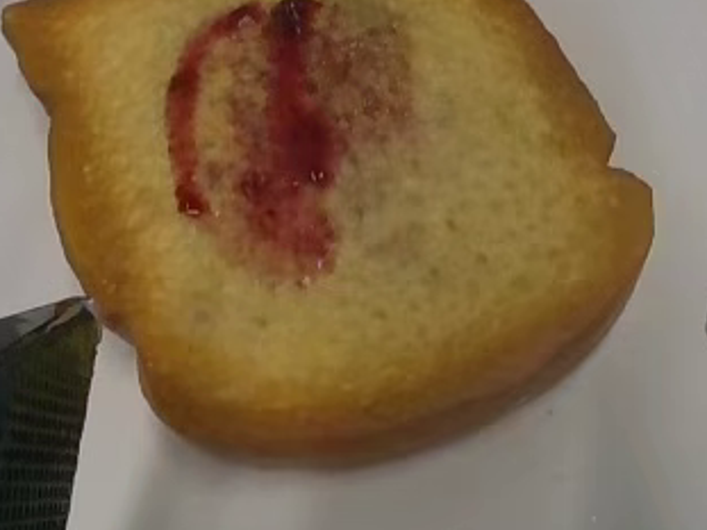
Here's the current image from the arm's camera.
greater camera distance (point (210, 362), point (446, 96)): point (446, 96)
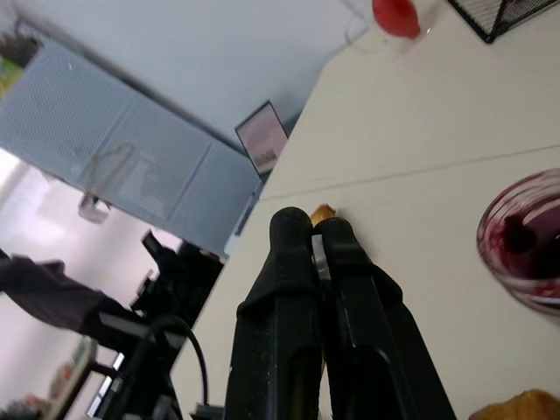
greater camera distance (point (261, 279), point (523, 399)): point (523, 399)
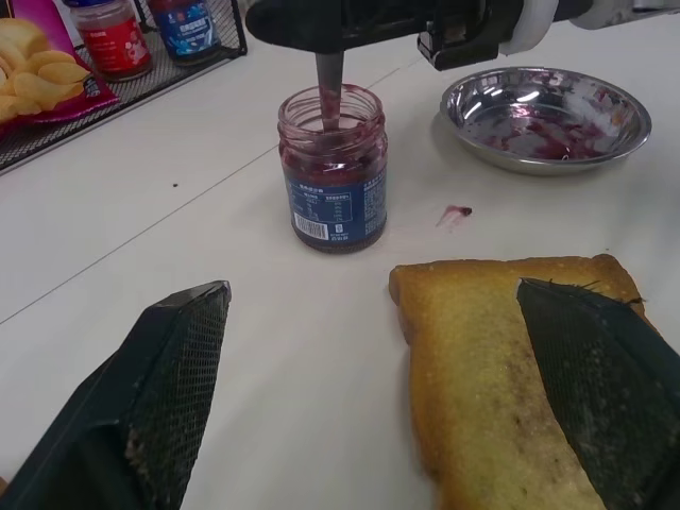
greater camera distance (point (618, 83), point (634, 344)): point (618, 83)
